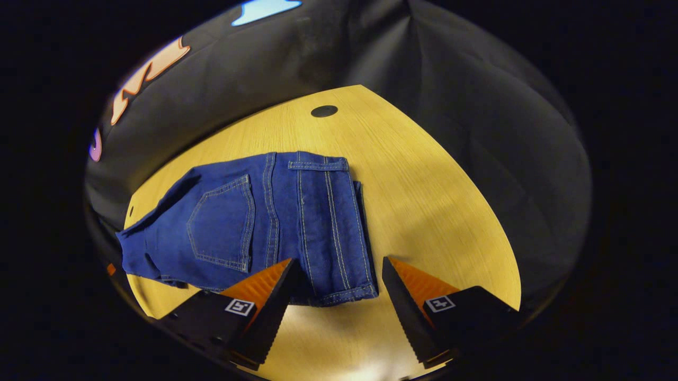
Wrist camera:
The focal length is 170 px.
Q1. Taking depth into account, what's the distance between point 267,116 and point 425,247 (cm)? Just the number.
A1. 42.5

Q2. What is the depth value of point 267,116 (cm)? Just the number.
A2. 34.4

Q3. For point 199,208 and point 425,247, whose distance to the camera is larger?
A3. point 199,208

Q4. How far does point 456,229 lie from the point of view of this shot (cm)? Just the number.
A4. 14.3

